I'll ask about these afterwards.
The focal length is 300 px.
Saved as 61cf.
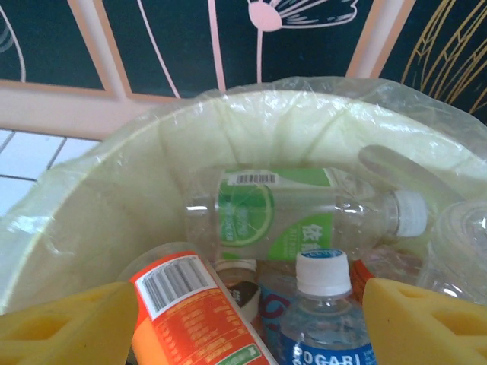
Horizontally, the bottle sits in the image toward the right.
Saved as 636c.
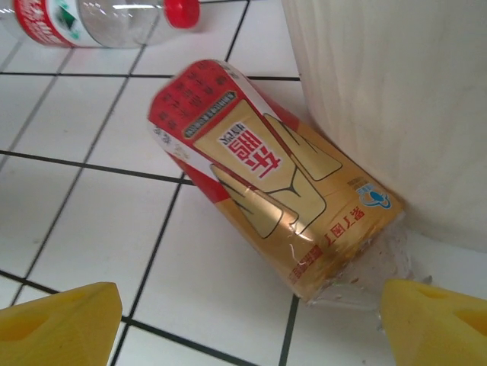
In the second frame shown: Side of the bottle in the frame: left.
